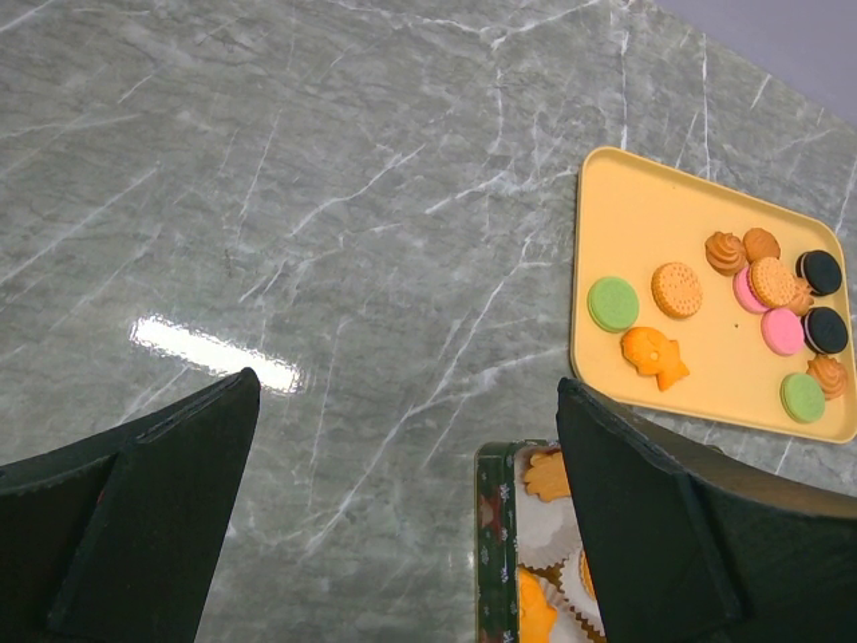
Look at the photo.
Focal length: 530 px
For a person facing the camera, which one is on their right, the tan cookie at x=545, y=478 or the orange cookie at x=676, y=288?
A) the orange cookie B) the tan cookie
B
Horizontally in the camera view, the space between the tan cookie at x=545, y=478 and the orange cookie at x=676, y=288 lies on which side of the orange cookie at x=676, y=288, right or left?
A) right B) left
B
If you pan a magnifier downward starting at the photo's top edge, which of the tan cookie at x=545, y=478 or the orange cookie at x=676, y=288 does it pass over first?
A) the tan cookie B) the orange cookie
B
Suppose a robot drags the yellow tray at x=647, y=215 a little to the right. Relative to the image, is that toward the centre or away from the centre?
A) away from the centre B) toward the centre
A
